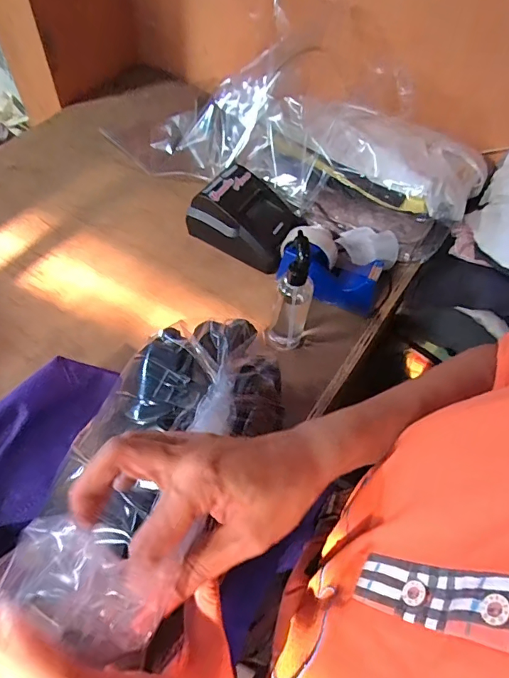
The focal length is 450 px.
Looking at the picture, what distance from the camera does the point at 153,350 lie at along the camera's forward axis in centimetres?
36.4

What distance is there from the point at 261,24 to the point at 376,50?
288mm

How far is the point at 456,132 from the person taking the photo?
3.251ft

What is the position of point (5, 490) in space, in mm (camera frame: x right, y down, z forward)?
(-283, 172, 512)

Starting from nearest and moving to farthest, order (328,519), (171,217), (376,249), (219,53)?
(328,519) < (376,249) < (171,217) < (219,53)

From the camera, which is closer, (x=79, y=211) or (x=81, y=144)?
(x=79, y=211)

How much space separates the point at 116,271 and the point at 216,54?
711 mm

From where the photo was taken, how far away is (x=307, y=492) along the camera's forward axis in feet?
0.82

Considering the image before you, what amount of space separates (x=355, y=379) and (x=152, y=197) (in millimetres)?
608

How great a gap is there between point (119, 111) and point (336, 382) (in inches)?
31.41

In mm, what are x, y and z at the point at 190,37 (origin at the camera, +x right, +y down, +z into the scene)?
(-159, -746, 1115)

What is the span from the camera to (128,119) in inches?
39.58

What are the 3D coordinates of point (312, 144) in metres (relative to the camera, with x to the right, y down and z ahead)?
(0.103, -0.346, 0.803)

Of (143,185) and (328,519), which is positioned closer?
(328,519)

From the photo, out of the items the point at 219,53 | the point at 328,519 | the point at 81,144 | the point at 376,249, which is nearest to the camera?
the point at 328,519

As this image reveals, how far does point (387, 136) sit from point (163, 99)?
53.6 cm

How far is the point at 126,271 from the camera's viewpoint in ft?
2.47

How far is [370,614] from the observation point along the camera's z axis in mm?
218

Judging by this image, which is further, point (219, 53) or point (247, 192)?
point (219, 53)

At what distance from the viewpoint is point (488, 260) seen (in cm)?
74.3

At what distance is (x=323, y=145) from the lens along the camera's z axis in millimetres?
799

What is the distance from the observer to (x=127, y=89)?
3.360ft

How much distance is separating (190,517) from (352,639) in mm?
97
